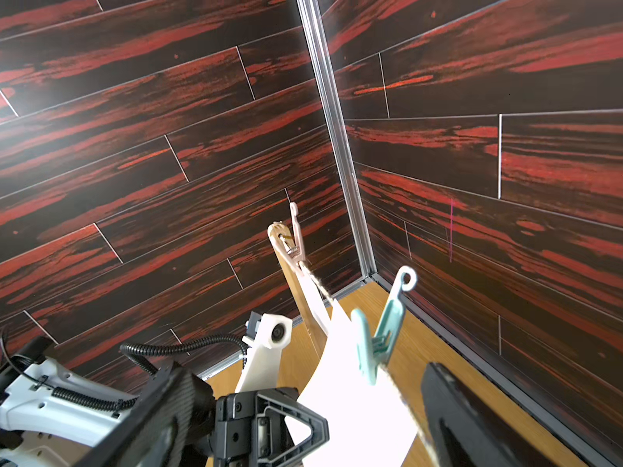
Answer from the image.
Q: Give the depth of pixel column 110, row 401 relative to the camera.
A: 12.9 in.
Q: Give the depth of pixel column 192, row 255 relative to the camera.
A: 28.6 in.
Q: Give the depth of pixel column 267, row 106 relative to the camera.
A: 26.9 in.
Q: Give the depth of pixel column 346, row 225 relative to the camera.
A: 35.5 in.
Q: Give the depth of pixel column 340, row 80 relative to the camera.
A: 26.1 in.
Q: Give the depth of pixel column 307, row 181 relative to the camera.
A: 31.3 in.
